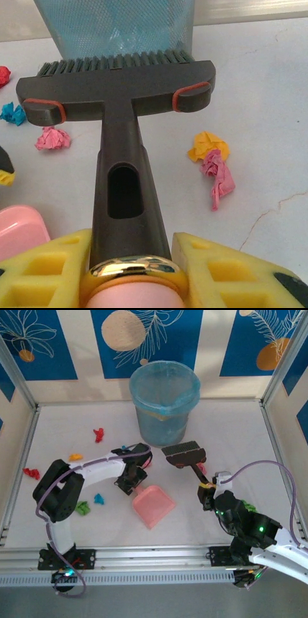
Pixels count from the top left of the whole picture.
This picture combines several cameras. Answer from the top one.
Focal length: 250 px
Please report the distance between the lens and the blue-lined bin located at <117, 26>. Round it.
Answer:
0.30 metres.
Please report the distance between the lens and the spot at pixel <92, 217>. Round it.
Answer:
0.29 metres.
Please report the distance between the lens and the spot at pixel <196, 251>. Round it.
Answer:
0.08 metres.
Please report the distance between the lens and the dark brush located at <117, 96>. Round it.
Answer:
0.15 metres.
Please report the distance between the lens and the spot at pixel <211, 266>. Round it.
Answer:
0.07 metres.
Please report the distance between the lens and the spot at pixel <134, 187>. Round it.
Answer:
0.09 metres.
